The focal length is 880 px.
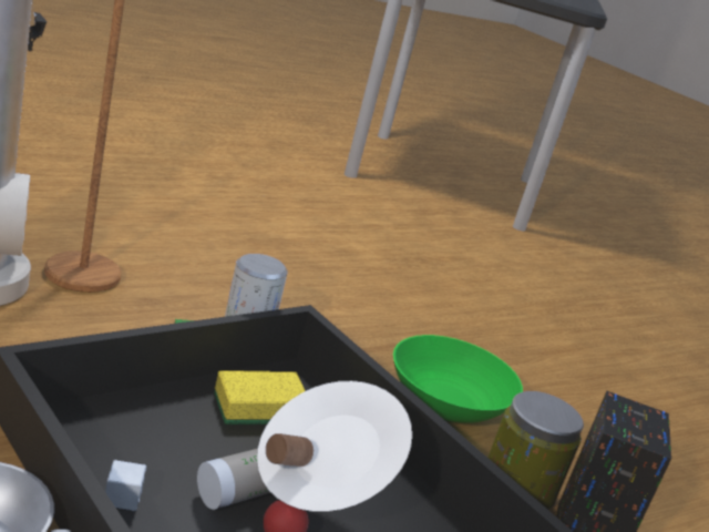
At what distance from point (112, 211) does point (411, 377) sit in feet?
1.953

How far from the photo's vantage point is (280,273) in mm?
1104

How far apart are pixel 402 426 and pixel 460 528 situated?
14.6 centimetres

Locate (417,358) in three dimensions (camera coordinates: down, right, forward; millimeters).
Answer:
(125, 85, 1193)

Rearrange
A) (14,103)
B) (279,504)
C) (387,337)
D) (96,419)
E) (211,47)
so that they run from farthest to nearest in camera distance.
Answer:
(211,47)
(387,337)
(14,103)
(96,419)
(279,504)

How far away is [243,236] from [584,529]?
2.566ft

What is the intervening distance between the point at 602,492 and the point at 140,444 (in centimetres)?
47.9

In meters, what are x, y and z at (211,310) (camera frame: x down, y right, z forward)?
(0.062, -0.199, 1.227)

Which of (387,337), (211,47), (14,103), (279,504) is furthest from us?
(211,47)

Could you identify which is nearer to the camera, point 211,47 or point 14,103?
point 14,103

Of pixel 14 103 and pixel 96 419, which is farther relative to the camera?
pixel 14 103

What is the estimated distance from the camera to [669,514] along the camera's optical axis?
105.2cm

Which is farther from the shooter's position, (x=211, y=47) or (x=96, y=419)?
(x=211, y=47)

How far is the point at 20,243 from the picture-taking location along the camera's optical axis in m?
1.081

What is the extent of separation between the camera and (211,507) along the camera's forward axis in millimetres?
861

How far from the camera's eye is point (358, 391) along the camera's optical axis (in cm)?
92.1

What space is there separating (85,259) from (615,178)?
168.6cm

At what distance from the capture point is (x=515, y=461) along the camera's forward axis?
3.166ft

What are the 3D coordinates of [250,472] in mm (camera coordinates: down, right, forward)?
(203, -102, 866)

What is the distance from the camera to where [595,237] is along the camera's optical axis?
1945mm

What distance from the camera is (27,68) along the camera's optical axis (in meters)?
2.044

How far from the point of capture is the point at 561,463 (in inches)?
37.76

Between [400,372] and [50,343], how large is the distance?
0.416 m
